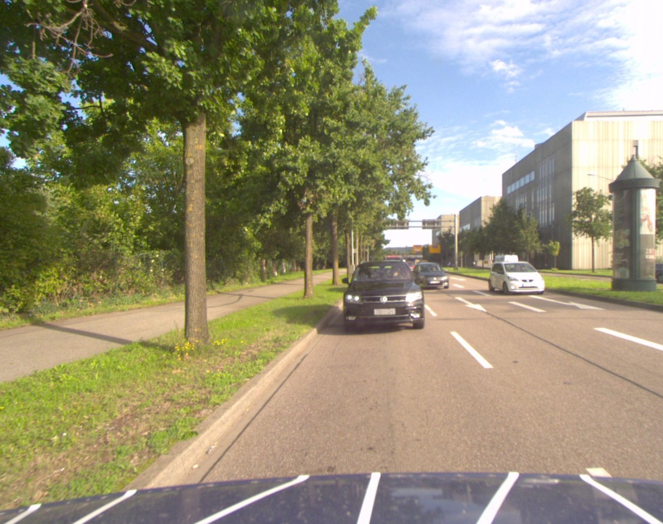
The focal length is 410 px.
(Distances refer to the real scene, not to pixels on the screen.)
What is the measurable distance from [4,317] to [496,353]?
10.2 metres

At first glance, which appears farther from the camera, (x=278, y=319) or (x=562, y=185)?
(x=562, y=185)

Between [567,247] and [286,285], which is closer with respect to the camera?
[286,285]

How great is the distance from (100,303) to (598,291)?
60.8 ft

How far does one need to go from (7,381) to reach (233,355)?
9.47ft

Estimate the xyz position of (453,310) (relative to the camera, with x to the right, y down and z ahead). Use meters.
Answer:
(4.26, 1.65, 13.46)

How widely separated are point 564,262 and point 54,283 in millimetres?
69857

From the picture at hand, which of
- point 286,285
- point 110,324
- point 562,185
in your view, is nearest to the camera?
point 110,324

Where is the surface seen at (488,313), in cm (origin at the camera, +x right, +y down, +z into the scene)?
(499, 160, 1218)

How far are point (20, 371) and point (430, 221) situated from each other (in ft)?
155

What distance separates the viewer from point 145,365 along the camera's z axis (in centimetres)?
657

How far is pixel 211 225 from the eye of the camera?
70.5 feet

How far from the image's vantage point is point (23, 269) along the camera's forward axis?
10.2m

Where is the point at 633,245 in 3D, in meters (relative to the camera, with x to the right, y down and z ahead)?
(11.57, -0.62, 14.24)

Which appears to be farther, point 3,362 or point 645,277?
point 645,277

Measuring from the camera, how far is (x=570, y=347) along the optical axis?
7.14 meters

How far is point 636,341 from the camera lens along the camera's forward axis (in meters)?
7.28

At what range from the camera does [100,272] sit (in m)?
13.2

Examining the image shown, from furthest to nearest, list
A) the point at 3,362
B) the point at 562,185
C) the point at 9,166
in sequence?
the point at 562,185, the point at 3,362, the point at 9,166

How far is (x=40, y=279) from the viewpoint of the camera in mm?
10326

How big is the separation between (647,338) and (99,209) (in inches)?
730

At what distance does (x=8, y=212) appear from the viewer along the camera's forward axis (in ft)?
36.6

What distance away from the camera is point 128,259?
14.5 m
